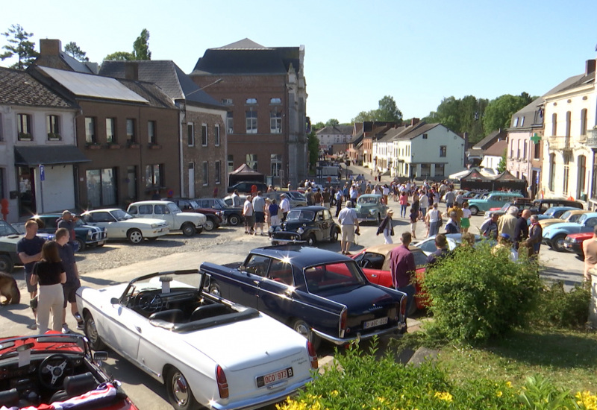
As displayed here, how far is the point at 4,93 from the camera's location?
23734 mm

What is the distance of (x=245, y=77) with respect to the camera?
5794 centimetres

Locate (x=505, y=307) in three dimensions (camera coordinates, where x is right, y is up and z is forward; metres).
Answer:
(2.77, -1.37, 7.20)

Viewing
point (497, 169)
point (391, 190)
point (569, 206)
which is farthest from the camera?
point (497, 169)

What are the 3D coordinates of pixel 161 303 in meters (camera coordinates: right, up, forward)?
(-1.92, -1.39, 7.55)

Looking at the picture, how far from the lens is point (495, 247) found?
319 inches

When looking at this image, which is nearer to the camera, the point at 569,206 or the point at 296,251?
the point at 296,251

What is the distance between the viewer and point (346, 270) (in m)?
9.11

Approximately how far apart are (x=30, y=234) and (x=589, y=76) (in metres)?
39.3

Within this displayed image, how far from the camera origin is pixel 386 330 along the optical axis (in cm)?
836

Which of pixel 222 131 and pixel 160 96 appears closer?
pixel 160 96

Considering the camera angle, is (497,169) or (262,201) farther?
(497,169)

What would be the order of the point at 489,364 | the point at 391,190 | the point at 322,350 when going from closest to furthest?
the point at 489,364
the point at 322,350
the point at 391,190

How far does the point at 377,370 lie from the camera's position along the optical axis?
14.2 feet

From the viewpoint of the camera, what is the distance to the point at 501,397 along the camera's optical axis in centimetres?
386

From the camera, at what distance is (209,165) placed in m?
41.2

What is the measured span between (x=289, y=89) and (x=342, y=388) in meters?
55.9

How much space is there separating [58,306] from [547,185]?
43.3 metres

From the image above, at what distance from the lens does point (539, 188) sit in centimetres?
4669

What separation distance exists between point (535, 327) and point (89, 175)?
82.9ft

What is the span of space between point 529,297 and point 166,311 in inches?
192

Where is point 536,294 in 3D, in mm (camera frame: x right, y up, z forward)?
(3263, -1224, 7383)

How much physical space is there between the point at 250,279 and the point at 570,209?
22.3 meters
